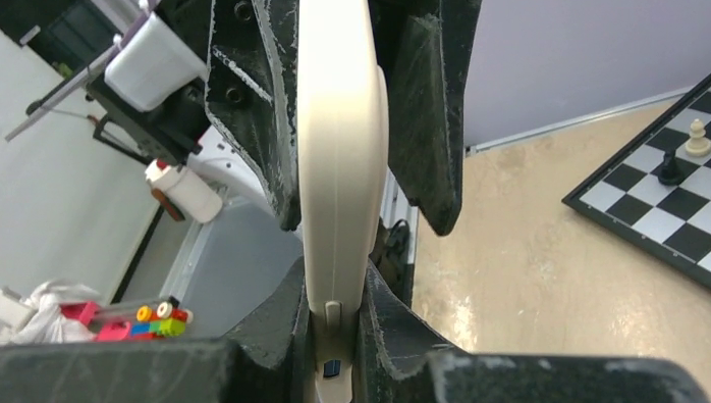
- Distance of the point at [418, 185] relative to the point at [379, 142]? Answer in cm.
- I'd say 7.8 cm.
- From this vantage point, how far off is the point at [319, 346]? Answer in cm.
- Close to 10.2 cm.
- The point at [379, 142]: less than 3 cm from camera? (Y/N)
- N.
